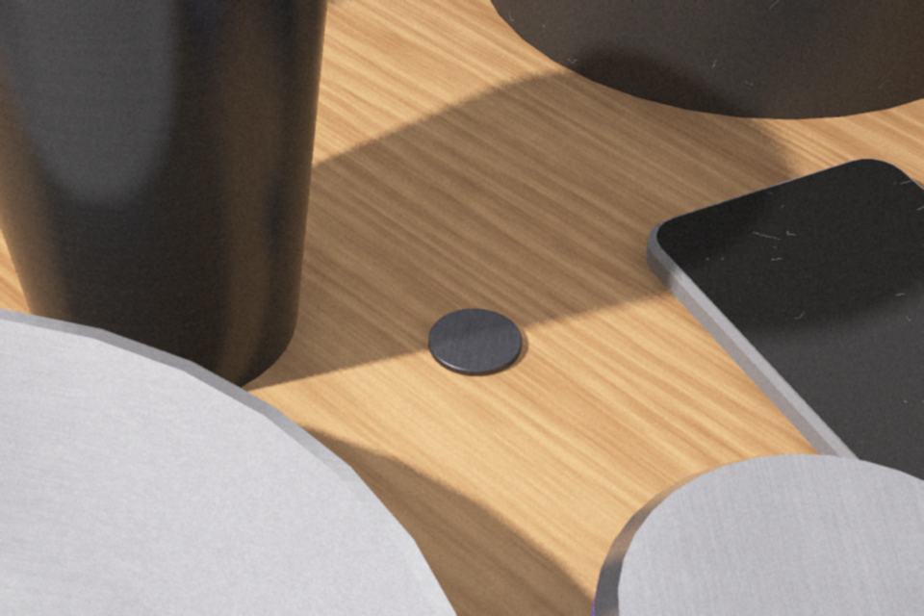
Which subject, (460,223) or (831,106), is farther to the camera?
(831,106)

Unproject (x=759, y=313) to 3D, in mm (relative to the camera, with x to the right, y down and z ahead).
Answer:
(69, 1, 409)

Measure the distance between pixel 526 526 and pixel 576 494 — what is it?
0.56 inches

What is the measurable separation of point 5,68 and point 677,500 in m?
0.148

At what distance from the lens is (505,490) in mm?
377

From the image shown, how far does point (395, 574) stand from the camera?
305mm

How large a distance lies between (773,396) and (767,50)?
0.376 feet

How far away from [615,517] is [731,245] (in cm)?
8.8

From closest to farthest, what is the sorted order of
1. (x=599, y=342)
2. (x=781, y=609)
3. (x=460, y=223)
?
1. (x=781, y=609)
2. (x=599, y=342)
3. (x=460, y=223)

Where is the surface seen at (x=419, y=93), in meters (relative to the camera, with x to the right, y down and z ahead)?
(-0.012, -0.059, 0.489)

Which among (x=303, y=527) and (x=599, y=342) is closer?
(x=303, y=527)

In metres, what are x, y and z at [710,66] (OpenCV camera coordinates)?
(0.067, -0.065, 0.474)

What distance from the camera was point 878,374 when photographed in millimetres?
394

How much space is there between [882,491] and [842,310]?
0.286 ft

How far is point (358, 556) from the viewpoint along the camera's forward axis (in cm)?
31.2

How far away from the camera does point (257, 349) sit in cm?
39.5

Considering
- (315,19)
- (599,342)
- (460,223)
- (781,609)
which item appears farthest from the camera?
(460,223)

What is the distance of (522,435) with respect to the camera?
15.33 inches

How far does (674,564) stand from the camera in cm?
31.6

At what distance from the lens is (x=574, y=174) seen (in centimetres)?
46.2

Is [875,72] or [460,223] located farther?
[875,72]

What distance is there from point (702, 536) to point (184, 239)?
12.0 centimetres

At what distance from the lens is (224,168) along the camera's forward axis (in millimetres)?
348
